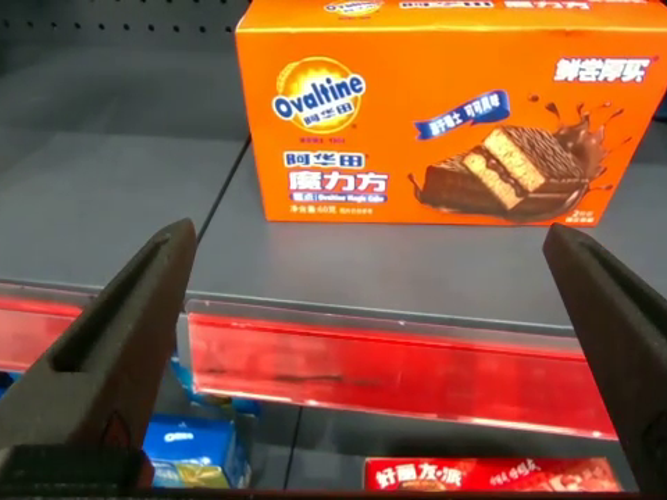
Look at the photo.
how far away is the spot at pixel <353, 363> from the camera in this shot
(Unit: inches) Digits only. 8.1
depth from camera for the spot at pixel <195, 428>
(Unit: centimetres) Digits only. 45.9
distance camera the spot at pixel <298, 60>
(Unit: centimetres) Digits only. 18.7
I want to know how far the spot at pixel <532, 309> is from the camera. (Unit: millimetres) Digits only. 199
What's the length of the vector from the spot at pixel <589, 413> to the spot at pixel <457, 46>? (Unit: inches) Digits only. 6.5
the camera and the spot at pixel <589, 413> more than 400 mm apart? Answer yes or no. no
